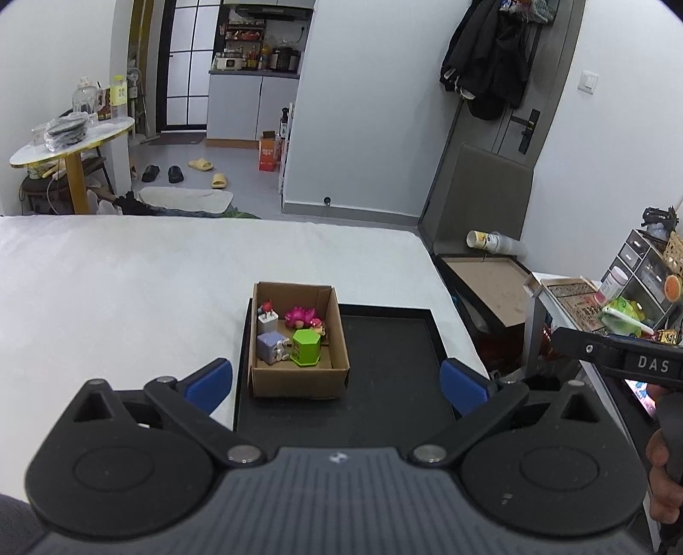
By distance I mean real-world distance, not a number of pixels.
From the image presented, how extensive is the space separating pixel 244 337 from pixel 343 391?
210 millimetres

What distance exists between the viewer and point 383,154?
175.0cm

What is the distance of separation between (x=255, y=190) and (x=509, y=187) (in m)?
1.60

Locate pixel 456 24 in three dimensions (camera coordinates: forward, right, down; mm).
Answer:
(1191, 643, -1415)

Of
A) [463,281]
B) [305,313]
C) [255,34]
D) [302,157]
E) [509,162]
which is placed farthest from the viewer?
[255,34]

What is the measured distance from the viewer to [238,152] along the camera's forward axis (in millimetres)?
2526

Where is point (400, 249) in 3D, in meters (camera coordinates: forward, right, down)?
(0.949, 0.190, -0.113)

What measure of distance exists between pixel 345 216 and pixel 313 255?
1180mm

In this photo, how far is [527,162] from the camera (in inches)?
42.17

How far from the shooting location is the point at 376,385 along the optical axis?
569mm

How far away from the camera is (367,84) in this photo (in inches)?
57.90

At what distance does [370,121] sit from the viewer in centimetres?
161.6

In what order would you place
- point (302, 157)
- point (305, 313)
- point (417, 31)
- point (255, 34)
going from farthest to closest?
point (255, 34) > point (302, 157) > point (417, 31) > point (305, 313)

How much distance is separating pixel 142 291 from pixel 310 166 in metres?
1.38

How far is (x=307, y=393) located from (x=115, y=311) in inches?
17.99

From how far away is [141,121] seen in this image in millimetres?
2506

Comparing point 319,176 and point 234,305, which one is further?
point 319,176

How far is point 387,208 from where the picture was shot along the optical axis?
1.99 metres

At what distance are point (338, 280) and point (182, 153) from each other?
237.6 cm

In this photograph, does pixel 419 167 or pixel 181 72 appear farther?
pixel 181 72

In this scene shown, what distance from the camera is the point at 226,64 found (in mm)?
2143

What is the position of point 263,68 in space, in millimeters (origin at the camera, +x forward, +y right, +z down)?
(2409, -688, -2026)

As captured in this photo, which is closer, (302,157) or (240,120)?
(302,157)
